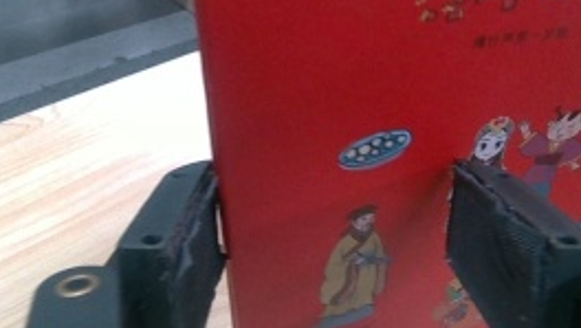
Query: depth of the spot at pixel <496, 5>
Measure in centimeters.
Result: The depth is 8.2 cm.
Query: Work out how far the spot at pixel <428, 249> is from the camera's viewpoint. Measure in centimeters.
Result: 11.3 cm from the camera.
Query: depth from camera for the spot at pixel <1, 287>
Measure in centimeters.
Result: Around 27.2 cm.
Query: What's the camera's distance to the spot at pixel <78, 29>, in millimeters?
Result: About 1673 mm.
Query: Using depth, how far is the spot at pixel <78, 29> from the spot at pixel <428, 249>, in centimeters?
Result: Looks like 181.4 cm.
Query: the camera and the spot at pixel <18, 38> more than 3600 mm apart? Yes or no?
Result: no
